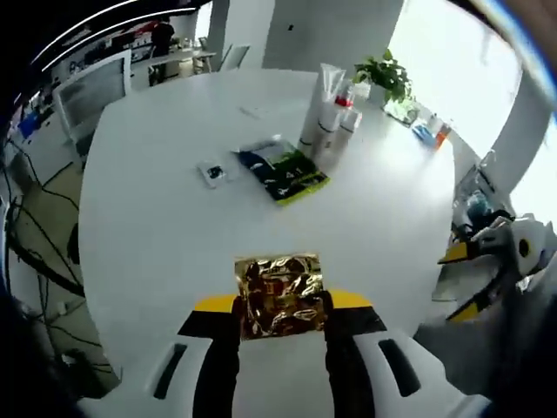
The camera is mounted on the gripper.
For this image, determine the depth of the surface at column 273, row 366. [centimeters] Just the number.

14.0

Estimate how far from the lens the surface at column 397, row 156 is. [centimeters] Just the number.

47.2

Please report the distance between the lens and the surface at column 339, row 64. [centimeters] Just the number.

195.8

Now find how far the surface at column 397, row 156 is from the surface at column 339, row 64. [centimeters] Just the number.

246.2

